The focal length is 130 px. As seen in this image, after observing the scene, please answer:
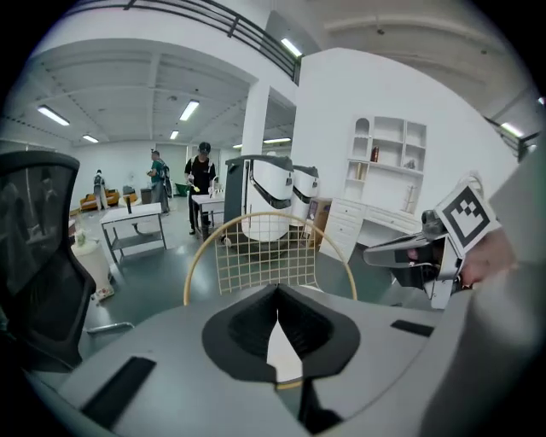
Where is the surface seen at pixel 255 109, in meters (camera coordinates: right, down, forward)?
(-0.287, -1.571, 1.502)

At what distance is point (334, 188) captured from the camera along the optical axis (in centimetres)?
185.9

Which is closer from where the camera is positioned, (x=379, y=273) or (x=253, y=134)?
(x=379, y=273)

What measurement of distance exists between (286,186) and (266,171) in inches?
10.31

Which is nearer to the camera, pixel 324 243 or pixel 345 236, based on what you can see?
pixel 345 236

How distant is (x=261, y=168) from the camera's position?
3.657 ft

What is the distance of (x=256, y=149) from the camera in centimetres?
172.6

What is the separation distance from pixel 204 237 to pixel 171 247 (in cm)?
78.4

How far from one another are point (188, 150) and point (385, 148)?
23.106 feet

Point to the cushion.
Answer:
(281,352)

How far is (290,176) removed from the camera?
1.291m

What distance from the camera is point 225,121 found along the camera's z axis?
328.5cm

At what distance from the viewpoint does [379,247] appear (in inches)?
6.74

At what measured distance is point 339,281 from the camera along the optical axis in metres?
1.163

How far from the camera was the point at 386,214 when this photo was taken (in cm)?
105.5

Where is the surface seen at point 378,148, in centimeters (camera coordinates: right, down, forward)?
(132.0, -91.1, 127.7)

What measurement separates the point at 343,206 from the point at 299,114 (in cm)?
194.9

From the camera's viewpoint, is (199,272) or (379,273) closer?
(199,272)
